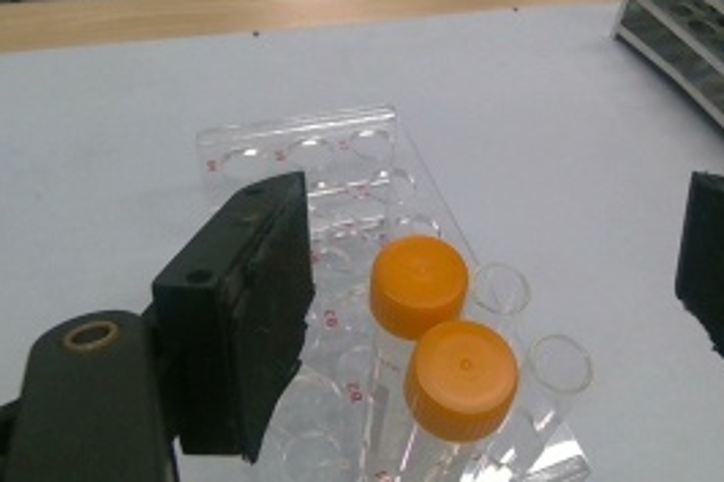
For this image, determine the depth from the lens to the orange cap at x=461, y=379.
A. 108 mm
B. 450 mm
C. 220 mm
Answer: A
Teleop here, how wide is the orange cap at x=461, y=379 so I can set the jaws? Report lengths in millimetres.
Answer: 20 mm.
